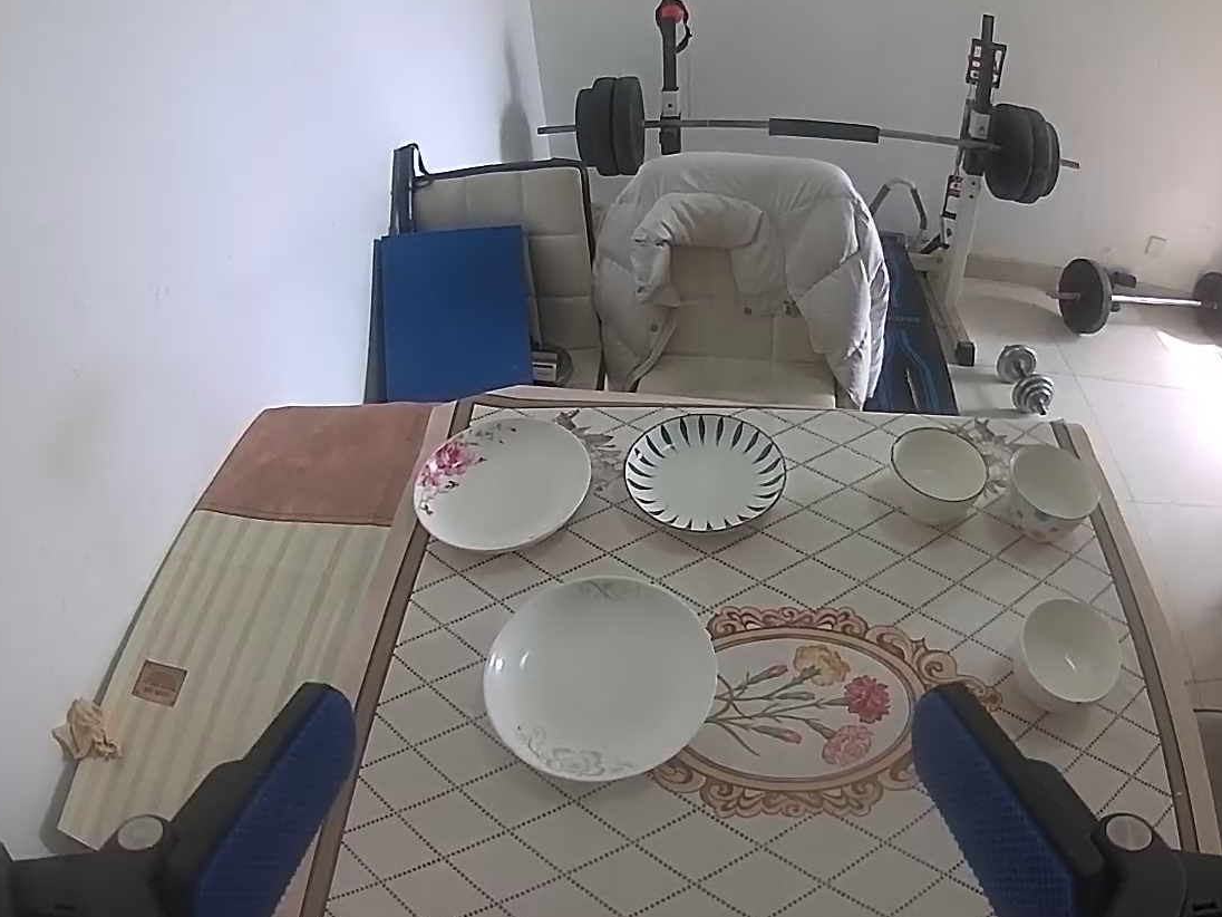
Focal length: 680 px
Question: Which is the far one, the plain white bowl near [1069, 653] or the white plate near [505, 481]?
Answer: The white plate

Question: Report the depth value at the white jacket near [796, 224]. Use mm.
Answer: 1197 mm

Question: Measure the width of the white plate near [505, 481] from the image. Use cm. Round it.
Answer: 21 cm

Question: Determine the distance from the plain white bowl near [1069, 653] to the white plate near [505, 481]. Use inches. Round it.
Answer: 26 in

